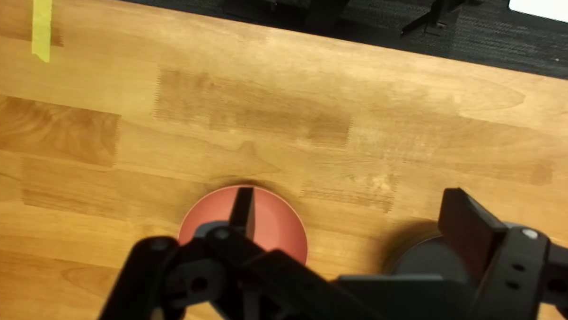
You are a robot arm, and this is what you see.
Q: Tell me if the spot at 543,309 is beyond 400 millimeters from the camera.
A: Yes.
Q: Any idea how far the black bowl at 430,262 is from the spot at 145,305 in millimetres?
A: Roughly 512 millimeters.
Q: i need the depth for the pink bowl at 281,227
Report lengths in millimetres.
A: Roughly 504 millimeters.
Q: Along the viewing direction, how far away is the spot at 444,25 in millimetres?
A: Roughly 1189 millimeters.
